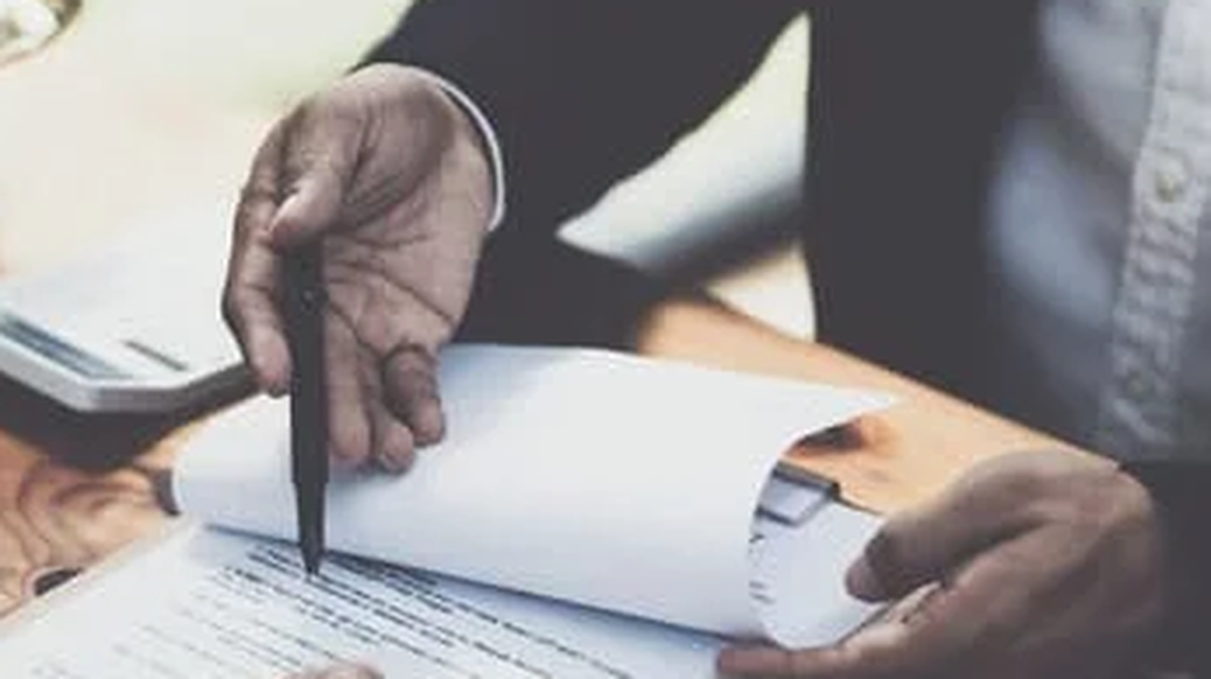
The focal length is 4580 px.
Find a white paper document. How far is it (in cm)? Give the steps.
Location: (568, 488)
Edge pixels: (183, 467), (869, 523)
Size in pixels = √((869 - 183)² + (523 - 467)²) = 688 px
Actual size ≈ 20.1 cm
Distance from the camera = focal length × actual size / size in pixels = 4580 × 20.1 / 688 = 133.8 cm
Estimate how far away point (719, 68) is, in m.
1.671
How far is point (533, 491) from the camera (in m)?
1.329
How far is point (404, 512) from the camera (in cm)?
134.1
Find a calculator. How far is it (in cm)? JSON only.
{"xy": [103, 323], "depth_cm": 147.7}
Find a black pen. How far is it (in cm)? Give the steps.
Location: (309, 400)
Edge pixels: (306, 250), (313, 572)
Size in pixels = √((313 - 306)² + (572 - 250)²) = 322 px
Actual size ≈ 9.6 cm
Distance from the camera = focal length × actual size / size in pixels = 4580 × 9.6 / 322 = 136.5 cm
